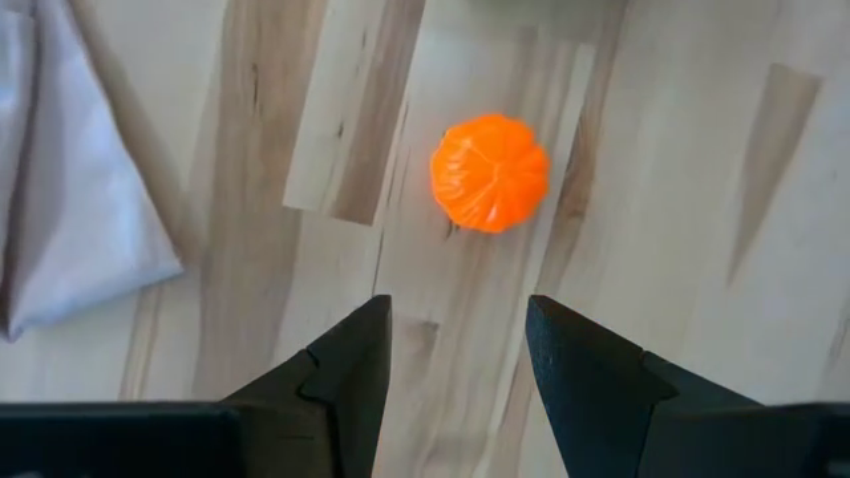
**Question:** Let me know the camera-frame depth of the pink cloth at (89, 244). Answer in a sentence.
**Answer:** The camera is 19.1 cm from the pink cloth at (89, 244).

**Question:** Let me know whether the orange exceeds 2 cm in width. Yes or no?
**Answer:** yes

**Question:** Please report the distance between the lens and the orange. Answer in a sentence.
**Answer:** The orange sits about 18.1 cm away.

